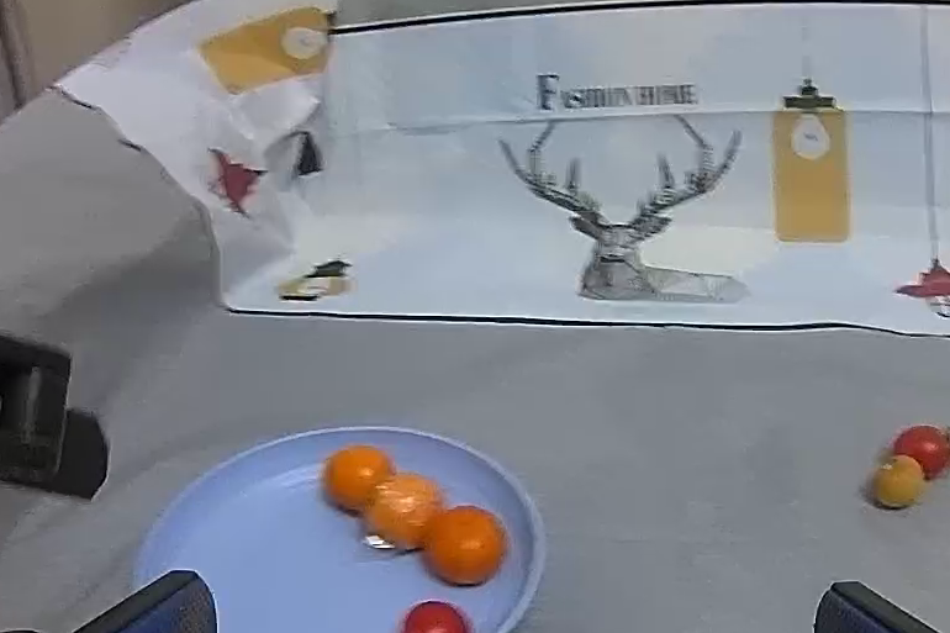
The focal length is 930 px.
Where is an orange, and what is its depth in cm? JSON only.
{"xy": [466, 542], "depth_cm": 42.8}
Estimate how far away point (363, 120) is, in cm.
76.9
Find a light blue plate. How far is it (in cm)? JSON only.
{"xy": [310, 608], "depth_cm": 42.4}
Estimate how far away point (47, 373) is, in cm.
12.7
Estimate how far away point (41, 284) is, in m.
0.49
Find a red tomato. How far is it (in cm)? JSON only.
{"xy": [433, 624], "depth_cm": 38.7}
